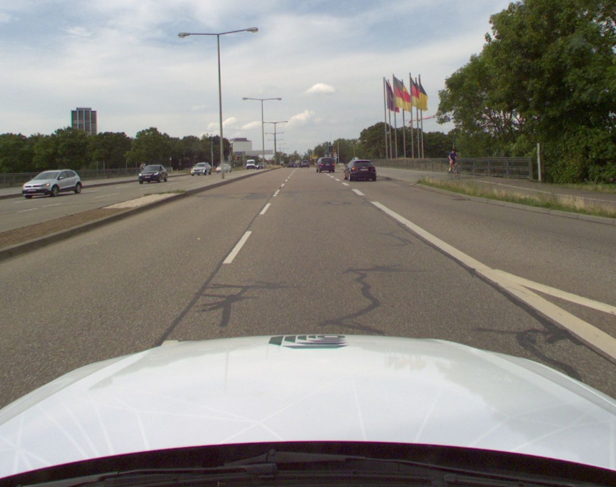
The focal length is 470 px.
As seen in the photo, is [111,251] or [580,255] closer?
[580,255]

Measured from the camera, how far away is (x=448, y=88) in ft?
79.1

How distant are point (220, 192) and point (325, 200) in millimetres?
6080

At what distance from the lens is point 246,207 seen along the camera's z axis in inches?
577

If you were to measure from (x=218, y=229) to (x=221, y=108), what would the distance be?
76.0 ft

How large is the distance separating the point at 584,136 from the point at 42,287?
19043 millimetres

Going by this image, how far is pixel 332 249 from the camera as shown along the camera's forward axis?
7.91m

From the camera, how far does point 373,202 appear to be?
50.7 ft

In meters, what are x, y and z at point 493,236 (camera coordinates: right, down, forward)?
(3.53, -0.16, 9.06)

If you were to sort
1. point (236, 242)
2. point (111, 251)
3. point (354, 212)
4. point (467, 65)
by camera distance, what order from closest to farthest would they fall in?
point (111, 251)
point (236, 242)
point (354, 212)
point (467, 65)

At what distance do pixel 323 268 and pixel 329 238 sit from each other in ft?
7.35

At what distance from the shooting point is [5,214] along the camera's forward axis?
1496 centimetres

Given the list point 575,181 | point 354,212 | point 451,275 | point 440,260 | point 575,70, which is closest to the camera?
point 451,275

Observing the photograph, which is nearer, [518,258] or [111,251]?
[518,258]

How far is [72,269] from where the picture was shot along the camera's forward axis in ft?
22.0

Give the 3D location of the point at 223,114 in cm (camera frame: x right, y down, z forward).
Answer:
(-598, -886, 3142)

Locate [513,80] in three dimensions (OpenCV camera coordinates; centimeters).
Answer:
(839, -657, 1830)

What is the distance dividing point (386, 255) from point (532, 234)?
3766 mm

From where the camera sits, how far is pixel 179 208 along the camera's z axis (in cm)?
1436

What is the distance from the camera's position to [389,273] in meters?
6.33

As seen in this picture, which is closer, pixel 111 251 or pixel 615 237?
pixel 111 251

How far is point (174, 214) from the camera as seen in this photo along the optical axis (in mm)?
13029

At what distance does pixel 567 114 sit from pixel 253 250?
15.9m
